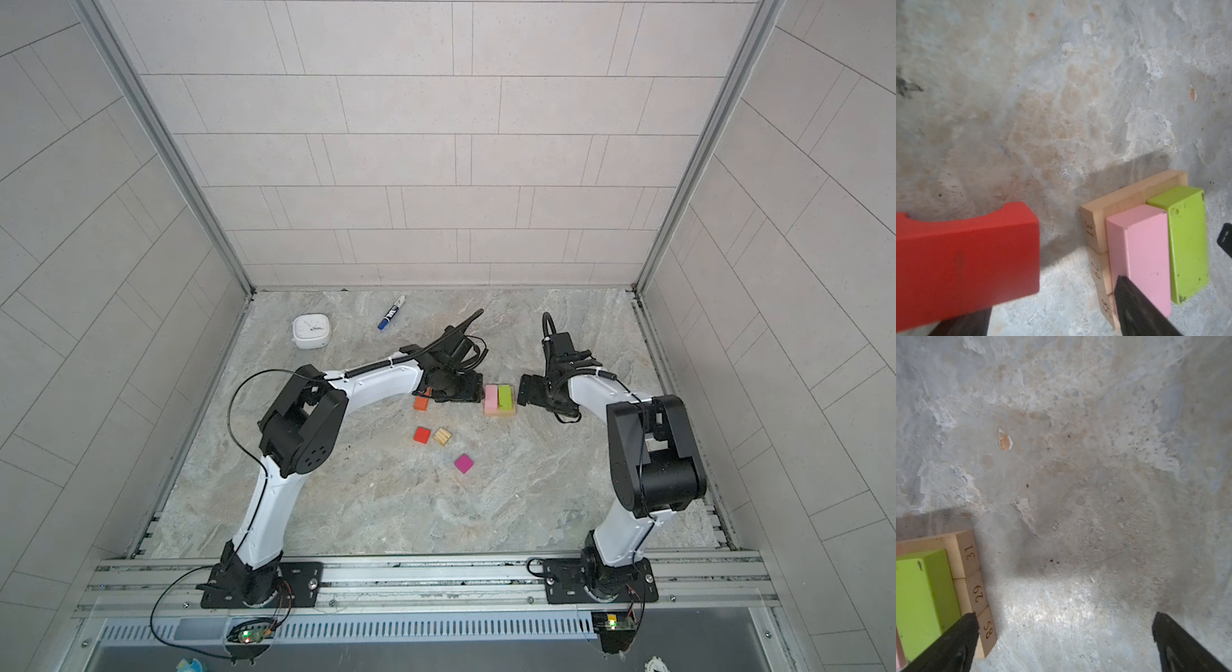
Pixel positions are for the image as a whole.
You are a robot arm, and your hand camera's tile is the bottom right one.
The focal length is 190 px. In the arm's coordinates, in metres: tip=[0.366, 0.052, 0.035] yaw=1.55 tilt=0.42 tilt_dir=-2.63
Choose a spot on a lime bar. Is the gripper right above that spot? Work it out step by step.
Lime bar: pixel (918, 598)
Where the gripper would land: (1069, 602)
Offset right in the picture ≈ -0.075 m
Offset up in the picture ≈ 0.010 m
Picture right, in the arm's axes = (cos(yaw), sin(yaw)) = (cos(1.55), sin(1.55)) = (0.021, 1.000)
Picture up, in the arm's axes = (-sin(yaw), cos(yaw)) = (-1.000, 0.021)
Move = offset right × picture right + offset up × picture up = -0.075 × (0.021, 1.000) + 0.010 × (-1.000, 0.021) = (-0.012, -0.075) m
New position = tip + move = (0.366, 0.052) + (-0.012, -0.075) = (0.354, -0.023) m
Distance to move = √((-0.012)² + (-0.075)²) = 0.076 m
Lined up (within 0.02 m)? 0.076 ≥ 0.02, so no
